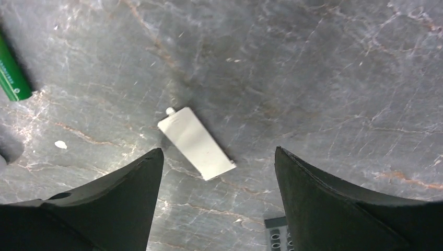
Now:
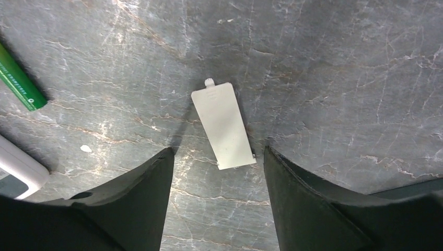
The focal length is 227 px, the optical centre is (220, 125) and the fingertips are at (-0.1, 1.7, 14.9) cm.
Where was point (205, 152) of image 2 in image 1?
[184, 163]
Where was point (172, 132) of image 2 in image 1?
[158, 141]
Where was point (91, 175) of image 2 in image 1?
[57, 171]
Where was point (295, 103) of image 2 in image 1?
[271, 134]
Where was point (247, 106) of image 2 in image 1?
[232, 131]
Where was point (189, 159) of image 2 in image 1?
[167, 168]
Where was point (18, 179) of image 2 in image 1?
out of view
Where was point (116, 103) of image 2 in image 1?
[109, 108]
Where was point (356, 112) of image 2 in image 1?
[314, 149]
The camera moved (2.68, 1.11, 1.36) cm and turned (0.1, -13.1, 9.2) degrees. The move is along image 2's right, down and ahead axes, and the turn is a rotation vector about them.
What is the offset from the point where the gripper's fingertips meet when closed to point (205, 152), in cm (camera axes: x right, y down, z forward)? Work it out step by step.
In image 1: (184, 163)
Lens distortion: small
With the camera's turn undone = (184, 163) rotated by (-0.1, 13.1, -9.2) degrees = (243, 164)
Shift in x = 243 - 205 = 38 px
Pixels from centre = 243 - 220 = 23 px
Depth = (focal length * move right - pixels from centre * move ahead) / shift = (227 * 2.68 - 23 * 1.36) / 38 = (608.36 - 31.28) / 38 = 577.08 / 38 = 15.2 cm
Right of the camera = (x - centre x) * depth / focal length = (205 - 220) * 15.2 / 227 = -1.0 cm
Down from the camera = (y - centre y) * depth / focal length = (152 - 125) * 15.2 / 227 = 1.8 cm
Offset = (right, down, depth) - fingertips = (-1.0, 1.8, 15.2) - (-0.1, 1.7, 14.9) = (-0.9, 0.1, 0.3) cm
Between the fingers? yes
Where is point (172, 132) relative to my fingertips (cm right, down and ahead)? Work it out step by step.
In image 1: (158, 141)
Lens distortion: small
With the camera's turn undone = (158, 141) rotated by (-0.1, 13.1, -9.2) degrees = (214, 146)
Shift in x = 214 - 172 = 42 px
Pixels from centre = 214 - 220 = -6 px
Depth = (focal length * move right - pixels from centre * move ahead) / shift = (227 * 2.68 - (-6) * 1.36) / 42 = (608.36 - (-8.16)) / 42 = 616.52 / 42 = 14.7 cm
Right of the camera = (x - centre x) * depth / focal length = (172 - 220) * 14.7 / 227 = -3.1 cm
Down from the camera = (y - centre y) * depth / focal length = (132 - 125) * 14.7 / 227 = 0.5 cm
Offset = (right, down, depth) - fingertips = (-3.1, 0.5, 14.7) - (-0.1, 1.7, 14.9) = (-3.0, -1.2, -0.2) cm
Between the fingers? maybe
